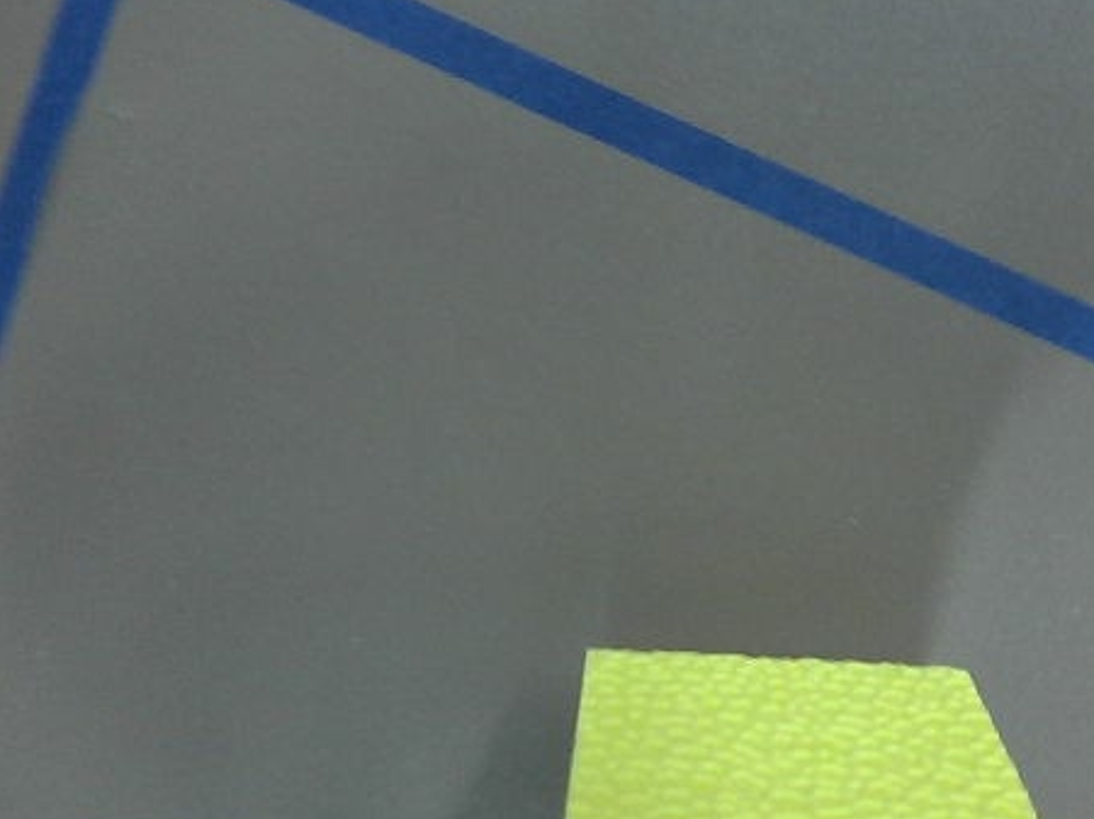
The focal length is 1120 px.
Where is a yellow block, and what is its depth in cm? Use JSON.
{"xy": [742, 788], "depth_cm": 16.2}
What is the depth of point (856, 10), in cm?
21.2
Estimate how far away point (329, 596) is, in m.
0.229
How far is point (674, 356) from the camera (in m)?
0.222
